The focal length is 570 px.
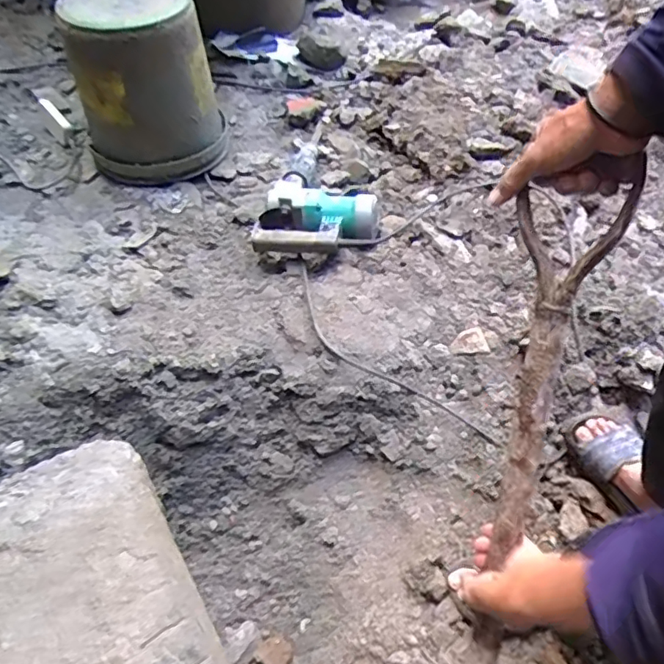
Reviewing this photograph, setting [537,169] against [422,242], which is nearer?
[537,169]

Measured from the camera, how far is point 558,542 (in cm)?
98.7

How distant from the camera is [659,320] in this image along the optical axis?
104.6cm

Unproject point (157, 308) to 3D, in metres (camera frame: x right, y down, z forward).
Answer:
(-0.313, -0.042, 1.036)

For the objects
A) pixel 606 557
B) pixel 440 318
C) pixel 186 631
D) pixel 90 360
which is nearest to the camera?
pixel 606 557

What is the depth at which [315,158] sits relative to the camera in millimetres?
1273

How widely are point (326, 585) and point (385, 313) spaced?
48.8 centimetres

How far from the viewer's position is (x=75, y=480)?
22.63 inches

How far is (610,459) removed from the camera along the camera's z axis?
1.01 m

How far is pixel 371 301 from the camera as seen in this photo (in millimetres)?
1046

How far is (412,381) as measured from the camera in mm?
1028

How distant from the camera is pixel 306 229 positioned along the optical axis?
106.7 cm

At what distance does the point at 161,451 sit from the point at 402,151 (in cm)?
85.2

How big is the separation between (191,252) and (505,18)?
135.1 cm

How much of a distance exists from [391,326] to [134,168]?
0.62 metres

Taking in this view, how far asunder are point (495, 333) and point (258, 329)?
44.4cm

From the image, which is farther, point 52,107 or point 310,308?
point 52,107

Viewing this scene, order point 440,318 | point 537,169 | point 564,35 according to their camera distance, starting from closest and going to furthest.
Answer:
point 537,169
point 440,318
point 564,35

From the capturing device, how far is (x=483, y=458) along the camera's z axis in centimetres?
99.7

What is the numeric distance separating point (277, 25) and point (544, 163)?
1.20 metres

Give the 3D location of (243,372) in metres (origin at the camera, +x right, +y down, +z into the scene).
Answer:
(-0.155, 0.071, 1.008)

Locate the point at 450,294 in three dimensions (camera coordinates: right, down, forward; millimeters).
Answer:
(228, -72, 1092)

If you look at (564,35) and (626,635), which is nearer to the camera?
(626,635)
